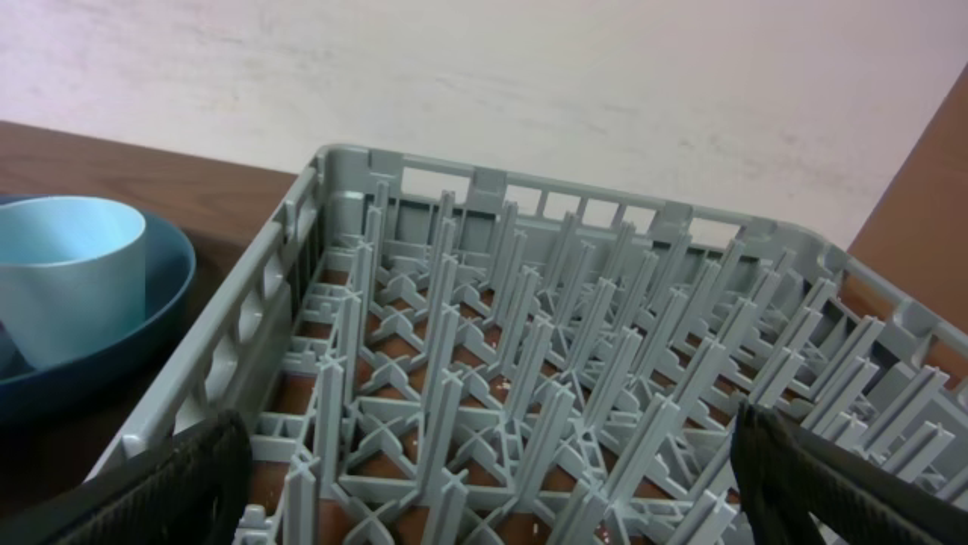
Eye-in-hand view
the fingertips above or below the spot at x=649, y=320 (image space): below
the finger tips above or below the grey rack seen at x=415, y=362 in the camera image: below
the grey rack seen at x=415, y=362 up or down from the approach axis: down
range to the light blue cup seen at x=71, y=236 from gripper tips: 31.4 cm
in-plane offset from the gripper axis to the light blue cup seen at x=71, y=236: left 24.3 cm, down 3.1 cm
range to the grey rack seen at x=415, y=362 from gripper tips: 24.6 cm
